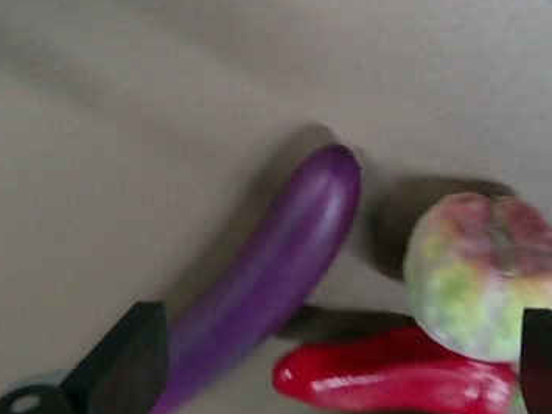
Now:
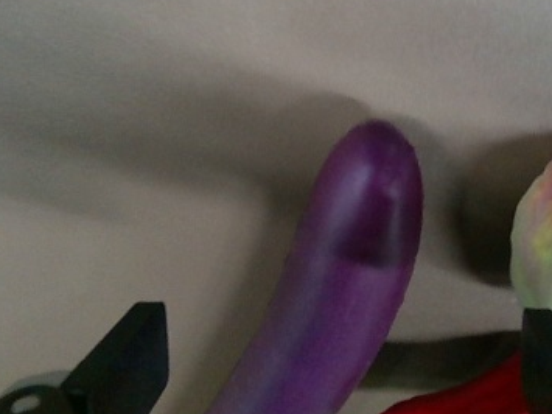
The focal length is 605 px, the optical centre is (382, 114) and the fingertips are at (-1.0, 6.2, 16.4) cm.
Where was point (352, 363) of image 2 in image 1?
[285, 309]
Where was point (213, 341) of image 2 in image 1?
[180, 279]
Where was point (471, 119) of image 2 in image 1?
[400, 157]
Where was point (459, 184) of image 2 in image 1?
[382, 200]
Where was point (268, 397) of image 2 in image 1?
[223, 319]
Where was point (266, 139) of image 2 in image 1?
[259, 142]
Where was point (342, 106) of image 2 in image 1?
[317, 130]
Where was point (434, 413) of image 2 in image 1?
[332, 354]
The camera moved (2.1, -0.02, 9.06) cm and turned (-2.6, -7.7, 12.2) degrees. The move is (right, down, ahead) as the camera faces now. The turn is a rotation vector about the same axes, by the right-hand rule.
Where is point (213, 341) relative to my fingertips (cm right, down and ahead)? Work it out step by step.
Same point in image 1: (180, 279)
Lens distortion: small
Corrected for the turn = (180, 279) rotated by (2.6, 7.7, -12.2) degrees = (303, 274)
Parallax in x = 303 − 213 = 90 px
Pixels from centre = 303 − 382 = -79 px
Depth = (focal length × move right − pixels from centre × move ahead) ÷ parallax = (605 × 2.1 − (-79) × 9.06) ÷ 90 = (1270.5 − (-715.74)) ÷ 90 = 1986.24 ÷ 90 = 22.1 cm
Right of the camera = (x − centre x) × depth ÷ focal length = (213 − 382) × 22.1 ÷ 605 = -6.2 cm
Down from the camera = (y − centre y) × depth ÷ focal length = (341 − 114) × 22.1 ÷ 605 = 8.3 cm
Offset = (right, down, depth) − fingertips = (-6.2, 8.3, 22.1) − (-1.0, 6.2, 16.4) = (-5.2, 2.1, 5.7) cm
Would closing now pinch that exact spot? no
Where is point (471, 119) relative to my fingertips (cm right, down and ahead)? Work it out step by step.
Same point in image 1: (400, 157)
Lens distortion: small
Corrected for the turn = (400, 157) rotated by (2.6, 7.7, -12.2) degrees = (487, 117)
Parallax in x = 487 − 471 = 16 px
Pixels from centre = 487 − 382 = 105 px
Depth = (focal length × move right − pixels from centre × move ahead) ÷ parallax = (605 × 2.1 − 105 × 9.06) ÷ 16 = (1270.5 − 951.3) ÷ 16 = 319.2 ÷ 16 = 19.9 cm
Right of the camera = (x − centre x) × depth ÷ focal length = (471 − 382) × 19.9 ÷ 605 = 2.9 cm
Down from the camera = (y − centre y) × depth ÷ focal length = (119 − 114) × 19.9 ÷ 605 = 0.2 cm
Offset = (right, down, depth) − fingertips = (2.9, 0.2, 19.9) − (-1.0, 6.2, 16.4) = (3.9, -6.0, 3.5) cm
Would closing now pinch that exact spot? no
